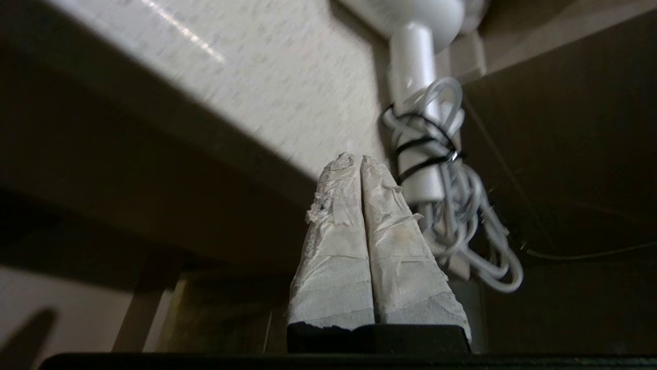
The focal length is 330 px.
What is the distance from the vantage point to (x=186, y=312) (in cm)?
66.7

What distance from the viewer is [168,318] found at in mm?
663

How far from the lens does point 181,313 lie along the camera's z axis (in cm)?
67.0

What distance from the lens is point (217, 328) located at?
0.61 m

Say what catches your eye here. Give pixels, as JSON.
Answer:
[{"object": "bundled white cord", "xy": [452, 215]}, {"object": "small white hair dryer", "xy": [421, 46]}]

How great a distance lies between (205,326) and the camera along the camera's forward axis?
0.63 metres

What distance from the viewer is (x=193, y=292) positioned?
67.9 centimetres
